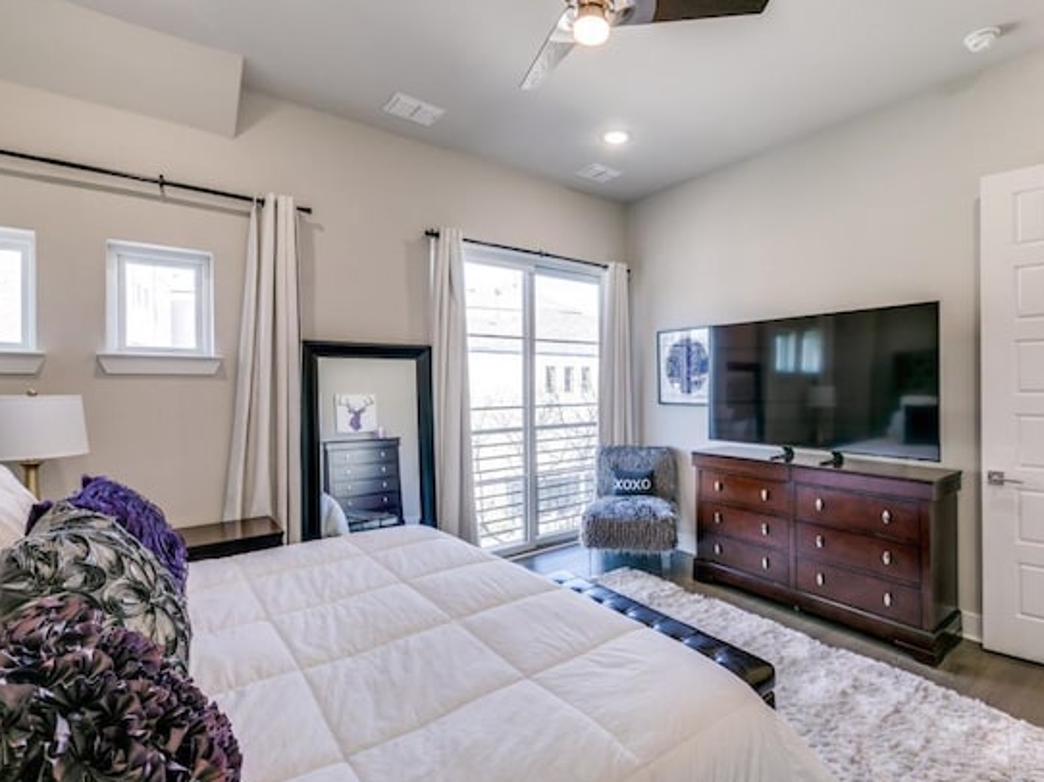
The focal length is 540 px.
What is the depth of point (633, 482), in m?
4.266
